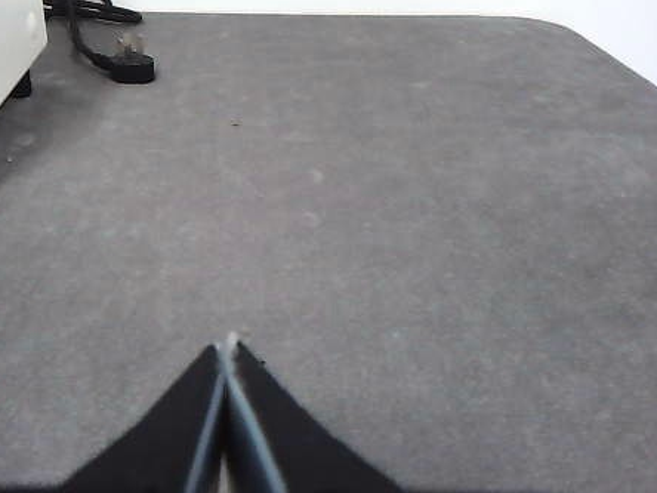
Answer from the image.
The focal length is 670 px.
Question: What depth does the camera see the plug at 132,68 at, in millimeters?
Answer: 549 mm

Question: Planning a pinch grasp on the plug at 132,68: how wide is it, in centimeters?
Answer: 3.5 cm

